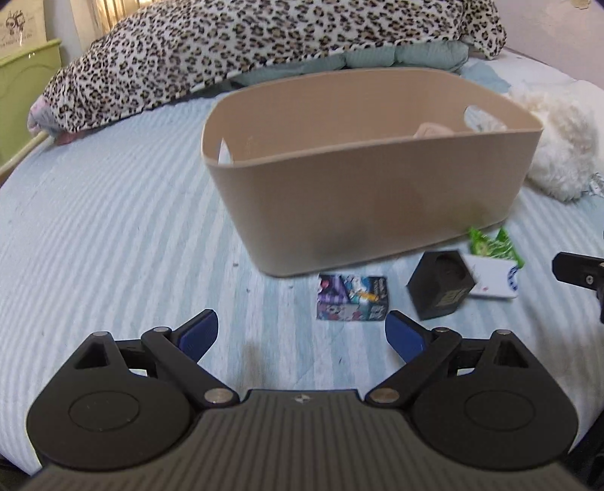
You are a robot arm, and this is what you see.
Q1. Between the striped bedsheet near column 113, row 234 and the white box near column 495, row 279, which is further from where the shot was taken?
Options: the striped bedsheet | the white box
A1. the striped bedsheet

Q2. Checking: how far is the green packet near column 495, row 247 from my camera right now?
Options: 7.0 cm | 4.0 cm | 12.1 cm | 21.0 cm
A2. 21.0 cm

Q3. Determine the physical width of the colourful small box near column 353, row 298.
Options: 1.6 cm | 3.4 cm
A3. 3.4 cm

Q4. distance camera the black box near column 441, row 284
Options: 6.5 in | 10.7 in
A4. 6.5 in

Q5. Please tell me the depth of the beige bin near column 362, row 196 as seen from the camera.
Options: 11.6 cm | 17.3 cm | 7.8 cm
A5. 17.3 cm

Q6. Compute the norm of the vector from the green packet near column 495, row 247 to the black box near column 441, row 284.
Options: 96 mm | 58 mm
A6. 96 mm

